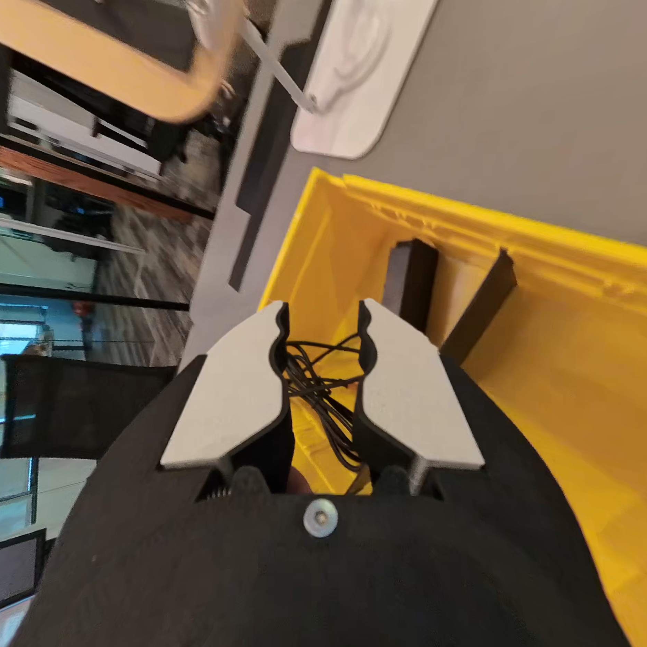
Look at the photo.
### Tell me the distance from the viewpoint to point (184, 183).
The depth is 2.776 meters.

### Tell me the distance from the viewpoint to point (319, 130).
The depth is 0.363 meters.

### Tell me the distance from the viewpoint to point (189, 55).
The depth is 0.219 meters.

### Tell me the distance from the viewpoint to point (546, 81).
The depth is 0.199 meters.

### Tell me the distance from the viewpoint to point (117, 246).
The depth is 3.431 meters.

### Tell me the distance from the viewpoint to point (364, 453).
The depth is 0.074 meters.

